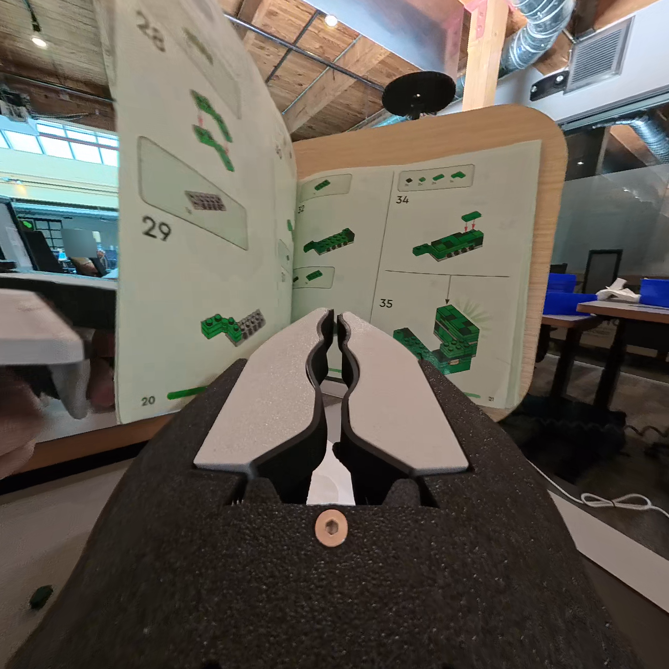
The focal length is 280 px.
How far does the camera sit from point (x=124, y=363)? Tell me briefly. 82 millimetres or so.
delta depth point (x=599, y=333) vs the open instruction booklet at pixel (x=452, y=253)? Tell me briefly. by 2755 millimetres
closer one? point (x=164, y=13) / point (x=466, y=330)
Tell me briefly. Point (x=164, y=13).
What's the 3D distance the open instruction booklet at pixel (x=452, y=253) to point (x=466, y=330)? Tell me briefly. Best guess: 56 millimetres.
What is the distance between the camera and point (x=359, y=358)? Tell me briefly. It's roughly 96 millimetres from the lens.
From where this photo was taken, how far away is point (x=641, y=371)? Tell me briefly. 2670 millimetres or so.
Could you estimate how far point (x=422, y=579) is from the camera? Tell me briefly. Roughly 44 millimetres from the viewpoint.
